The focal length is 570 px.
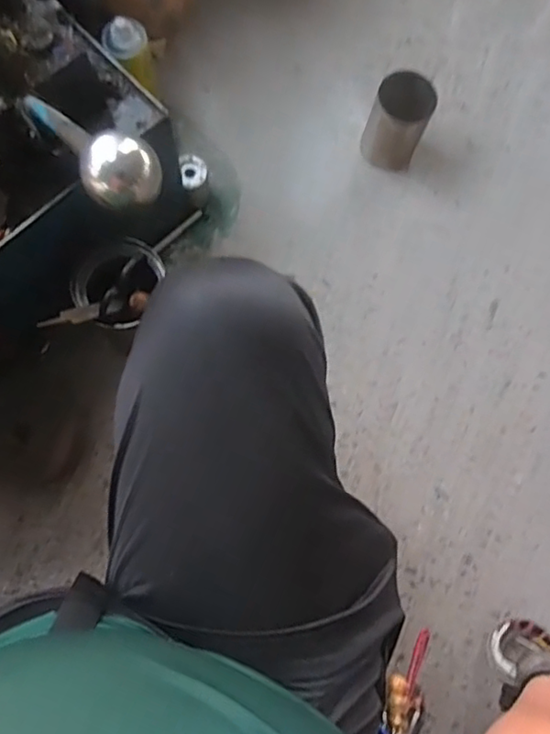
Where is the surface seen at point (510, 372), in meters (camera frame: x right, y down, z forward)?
(0.370, 0.009, 0.898)

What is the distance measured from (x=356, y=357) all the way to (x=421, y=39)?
59.1 cm

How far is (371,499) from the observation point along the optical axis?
0.849 m

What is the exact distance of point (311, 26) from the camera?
38.73 inches

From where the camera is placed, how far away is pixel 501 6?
1045 mm

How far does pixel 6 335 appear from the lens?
82.2cm

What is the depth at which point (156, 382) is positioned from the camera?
1.319 ft

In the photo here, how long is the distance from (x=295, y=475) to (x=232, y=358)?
9.3cm

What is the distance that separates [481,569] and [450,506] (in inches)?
3.88

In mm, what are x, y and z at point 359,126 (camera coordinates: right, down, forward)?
(145, -412, 977)

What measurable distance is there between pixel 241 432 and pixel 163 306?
4.08 inches

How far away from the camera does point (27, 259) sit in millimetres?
774

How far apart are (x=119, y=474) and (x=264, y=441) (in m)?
0.129

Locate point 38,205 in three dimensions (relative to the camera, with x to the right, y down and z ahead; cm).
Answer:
(-26.4, -17.9, 63.5)

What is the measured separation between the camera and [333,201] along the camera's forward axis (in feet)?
3.137

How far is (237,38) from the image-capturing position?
3.125 feet

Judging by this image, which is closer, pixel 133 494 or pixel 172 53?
pixel 133 494

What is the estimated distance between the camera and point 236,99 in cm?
94.8

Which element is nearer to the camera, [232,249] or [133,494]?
[133,494]

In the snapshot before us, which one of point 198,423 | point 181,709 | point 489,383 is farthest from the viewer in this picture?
point 489,383

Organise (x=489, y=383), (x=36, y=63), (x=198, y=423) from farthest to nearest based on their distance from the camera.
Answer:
(x=489, y=383), (x=36, y=63), (x=198, y=423)

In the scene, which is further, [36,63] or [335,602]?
[36,63]

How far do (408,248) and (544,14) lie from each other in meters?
0.551
